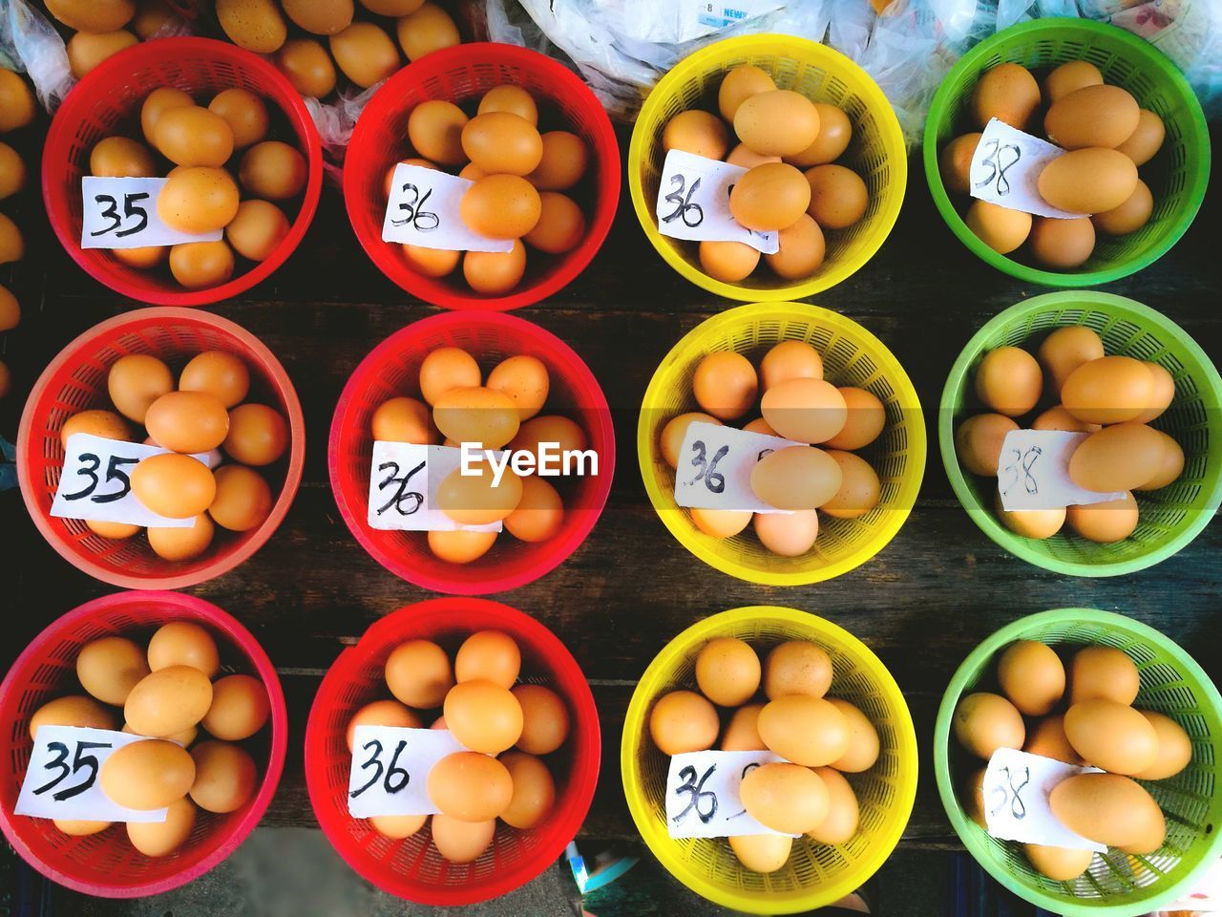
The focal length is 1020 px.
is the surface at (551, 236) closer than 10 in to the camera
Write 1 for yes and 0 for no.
0
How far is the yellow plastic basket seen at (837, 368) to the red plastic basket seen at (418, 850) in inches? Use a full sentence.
Going straight from the yellow plastic basket seen at (837, 368) to the red plastic basket seen at (418, 850) covers 15.7 in.
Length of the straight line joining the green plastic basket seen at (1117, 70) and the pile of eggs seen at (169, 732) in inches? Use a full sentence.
A straight line from the green plastic basket seen at (1117, 70) to the pile of eggs seen at (169, 732) would be 28.7 in long.
